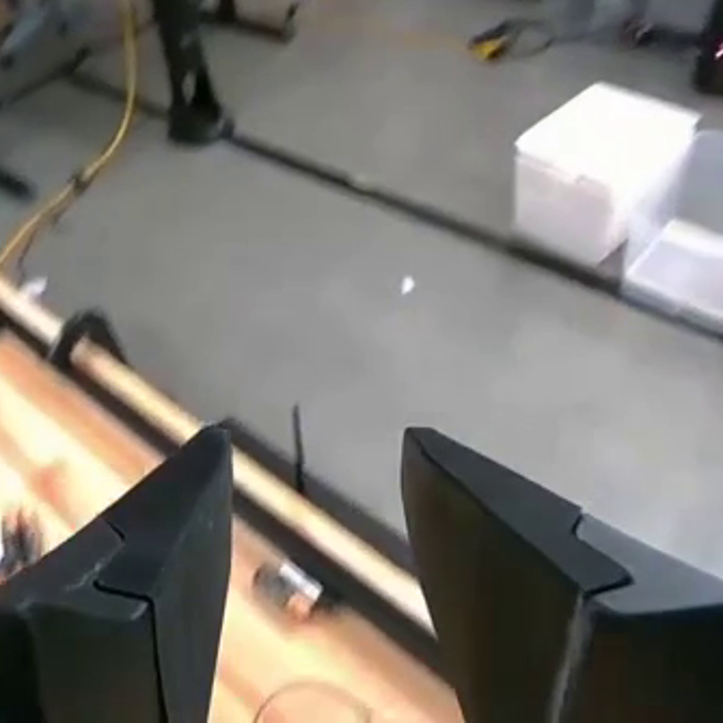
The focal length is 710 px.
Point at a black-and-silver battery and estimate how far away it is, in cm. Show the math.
Location: (283, 583)
Endpoints: (262, 567), (317, 610)
Size in pixels = sqrt((317 - 262)^2 + (610 - 567)^2) = 70 px
Physical size: about 5.1 cm
Depth = focal length * physical size / size in pixels = 710 * 5.1 / 70 = 51.7 cm
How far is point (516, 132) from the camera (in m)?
2.363
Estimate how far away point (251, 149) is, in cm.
251.7
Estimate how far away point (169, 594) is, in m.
0.065
